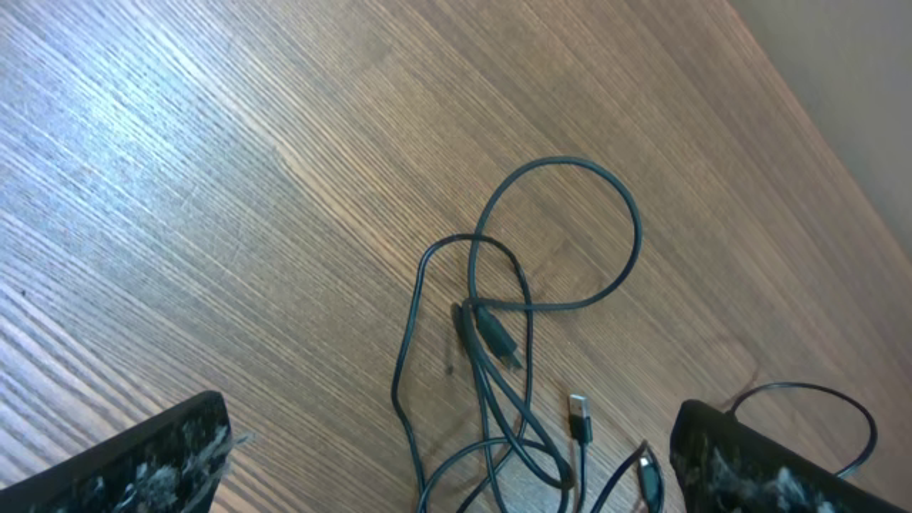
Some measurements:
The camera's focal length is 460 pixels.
Q1. You're trying to reach the small plug near <580, 421>. Move left or right?
A1. right

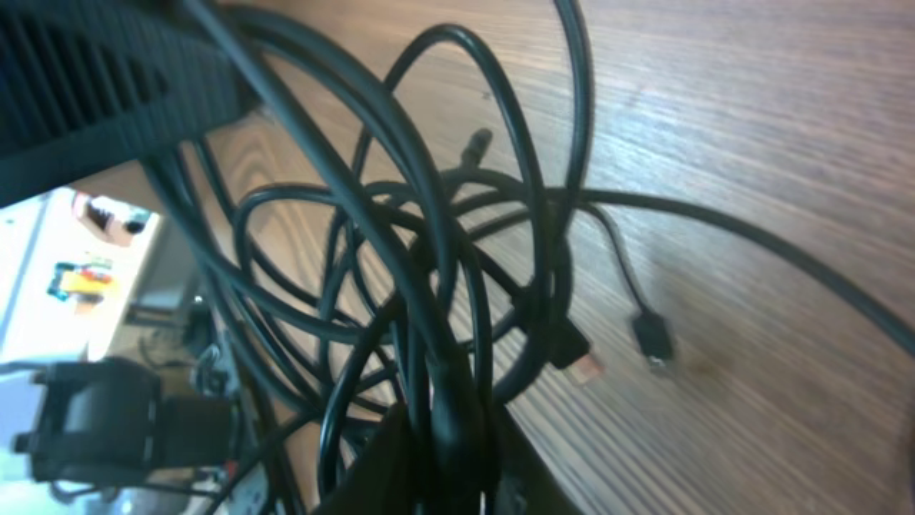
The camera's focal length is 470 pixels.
Q2. You're trying to reach the small plug near <649, 326>. Move left or right?
A2. right

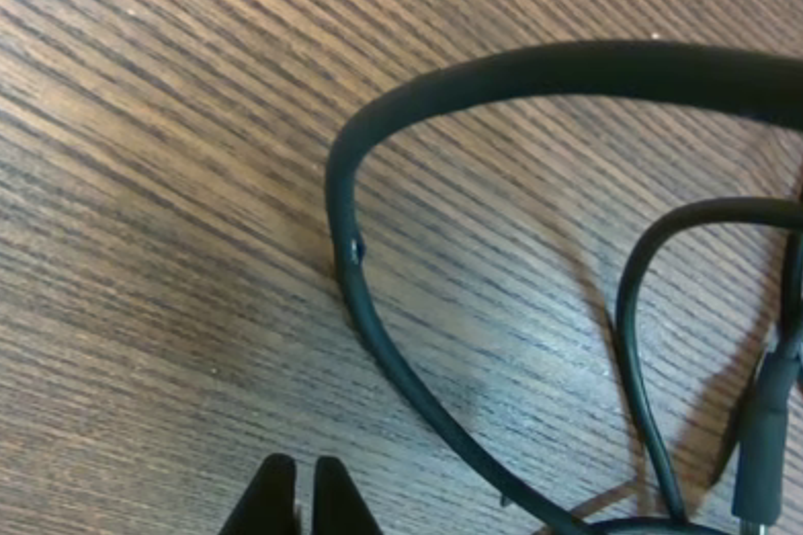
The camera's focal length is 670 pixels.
Q3. You're trying to reach the black plug near <763, 427>. Move left or right?
A3. right

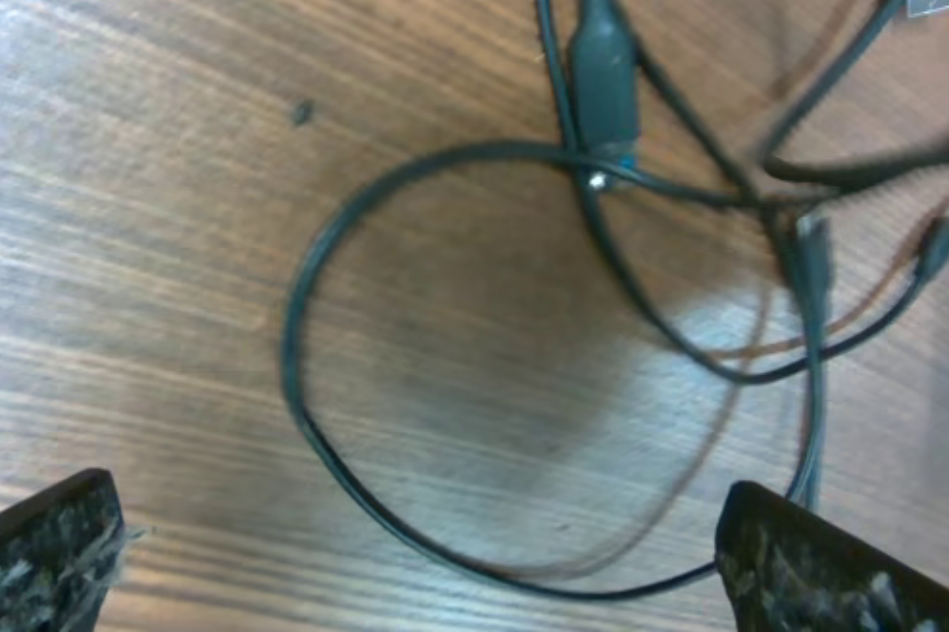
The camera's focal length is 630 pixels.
Q4. You're trying to reach the black plug near <604, 39>. Move left or right?
A4. right

